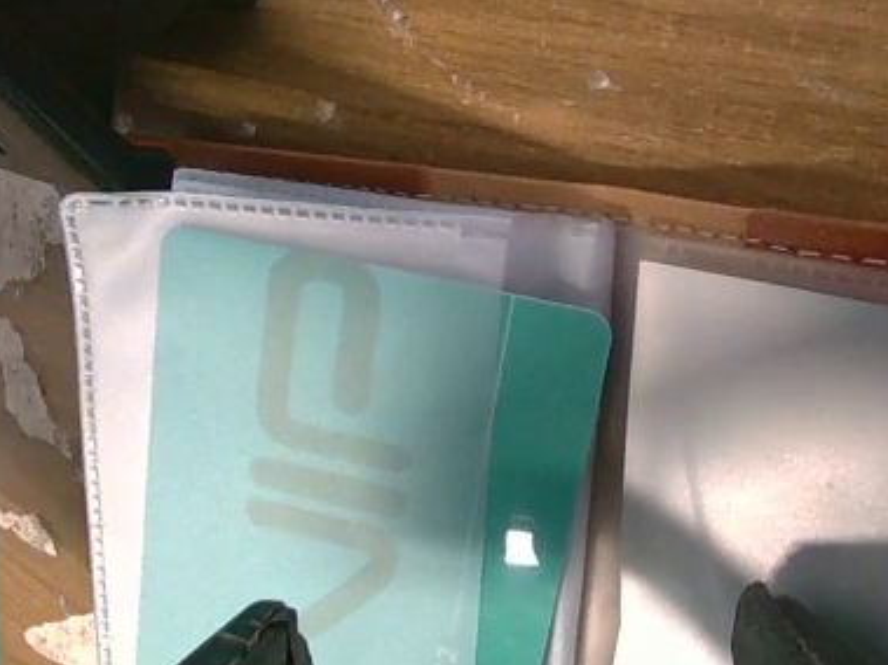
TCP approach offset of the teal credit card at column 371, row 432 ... 1 in
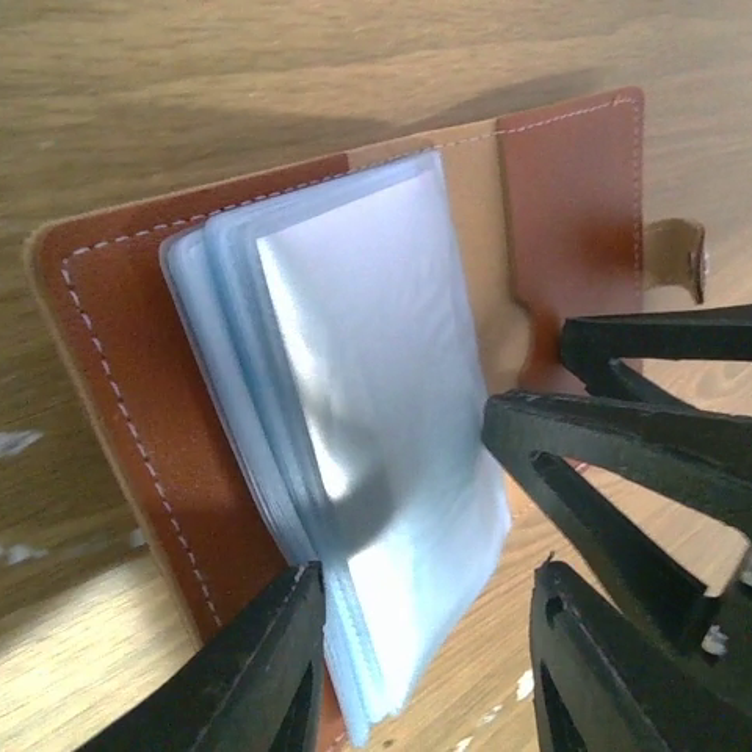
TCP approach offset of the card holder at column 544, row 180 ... 3 in
